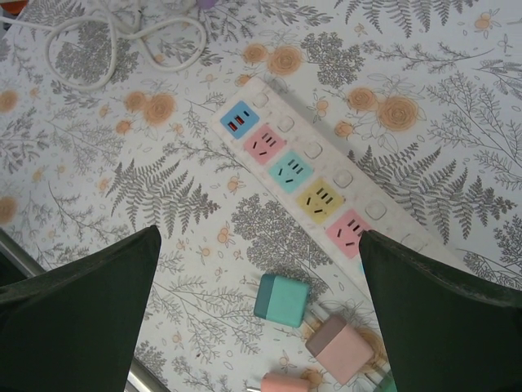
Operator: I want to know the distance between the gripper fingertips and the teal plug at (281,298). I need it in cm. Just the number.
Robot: 16.8
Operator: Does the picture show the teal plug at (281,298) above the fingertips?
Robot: no
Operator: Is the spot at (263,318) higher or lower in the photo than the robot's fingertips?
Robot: lower
